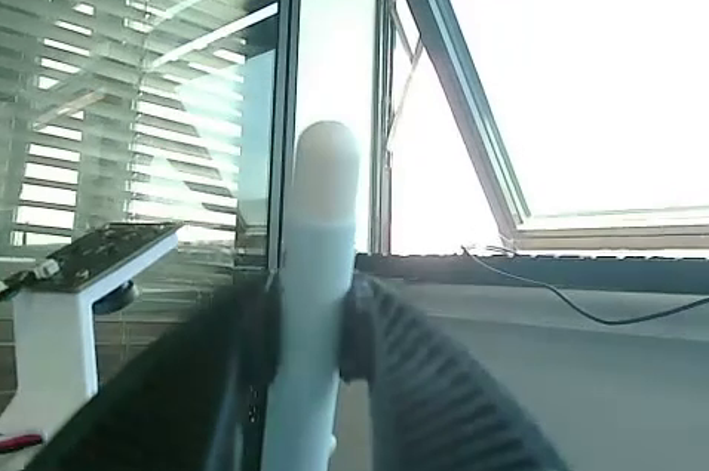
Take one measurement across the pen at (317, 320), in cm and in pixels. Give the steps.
True size ≈ 1.1 cm
Endpoints: (280, 317), (339, 323)
Size in the image = √((339 − 280)² + (323 − 317)²) = 59 px
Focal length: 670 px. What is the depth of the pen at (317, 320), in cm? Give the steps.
Distance from the camera = focal length × true size ÷ size in the image = 670 × 1.1 ÷ 59 = 12.5 cm
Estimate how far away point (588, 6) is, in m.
0.915
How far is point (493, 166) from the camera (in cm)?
101.2
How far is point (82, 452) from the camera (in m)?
0.083
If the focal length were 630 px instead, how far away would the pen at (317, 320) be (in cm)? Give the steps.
Distance from the camera = focal length × true size ÷ size in the image = 630 × 1.1 ÷ 59 = 11.7 cm
